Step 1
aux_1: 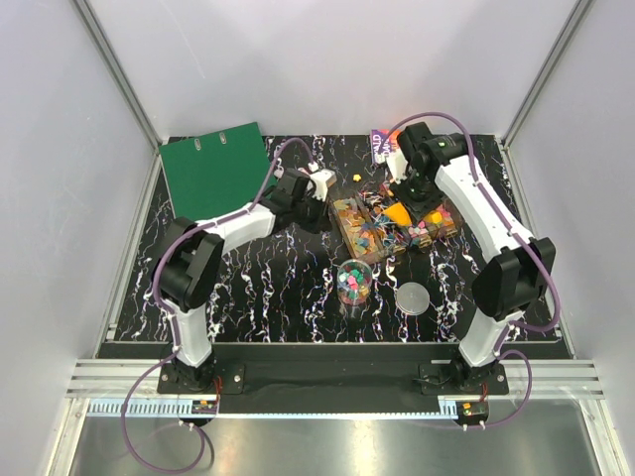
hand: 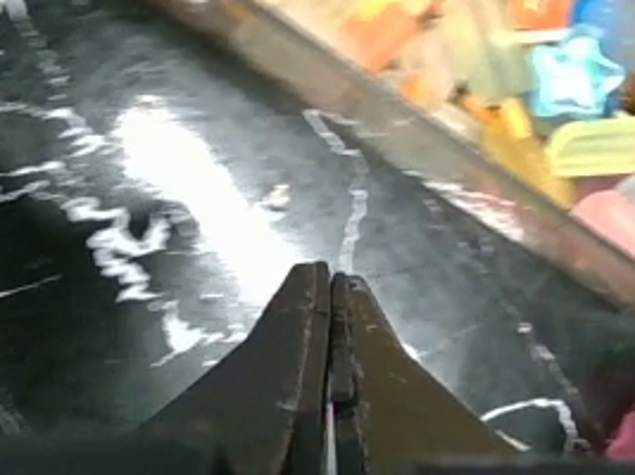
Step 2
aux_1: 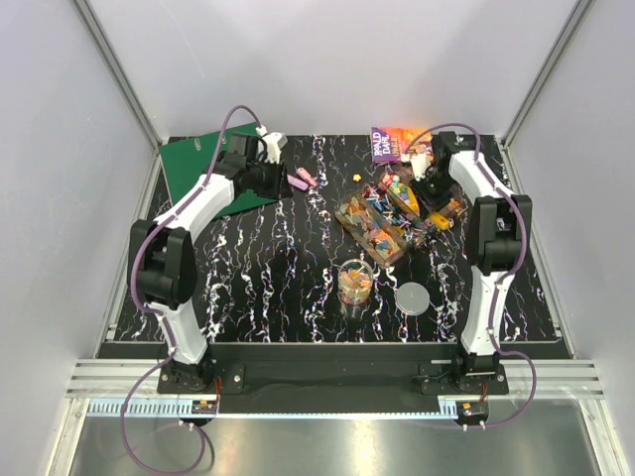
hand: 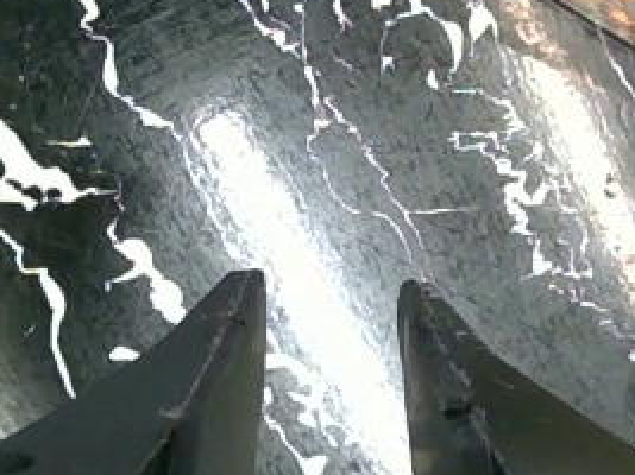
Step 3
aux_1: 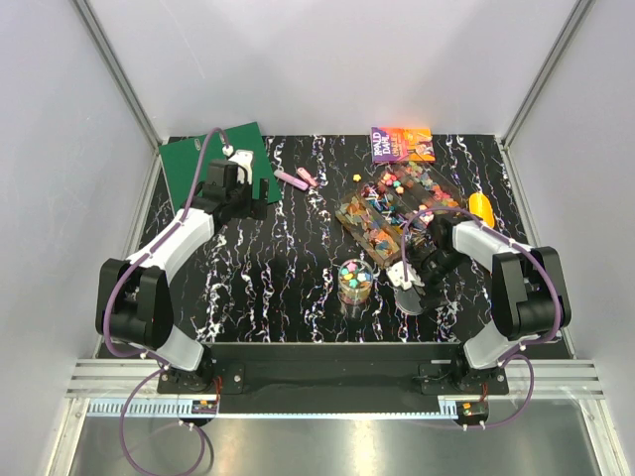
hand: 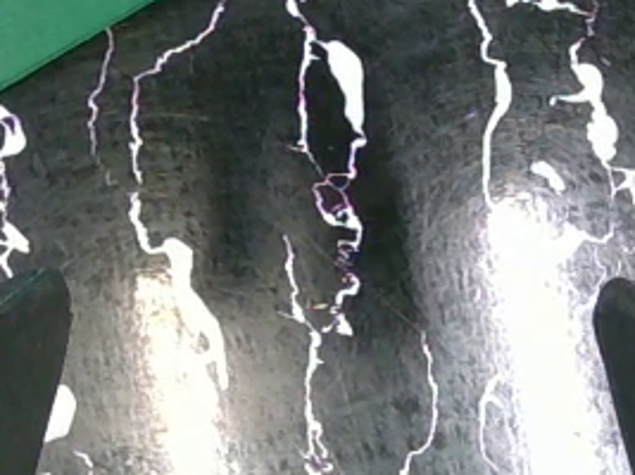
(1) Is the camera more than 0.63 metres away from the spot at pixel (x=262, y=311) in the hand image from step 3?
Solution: no
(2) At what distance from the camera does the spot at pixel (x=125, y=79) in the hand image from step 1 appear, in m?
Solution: Estimated at 0.197 metres.
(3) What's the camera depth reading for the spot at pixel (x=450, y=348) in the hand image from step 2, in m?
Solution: It's roughly 0.108 metres from the lens.
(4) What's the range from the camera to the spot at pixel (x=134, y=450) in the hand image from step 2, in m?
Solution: That's 0.079 metres.
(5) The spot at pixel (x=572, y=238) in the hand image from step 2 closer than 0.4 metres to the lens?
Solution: yes
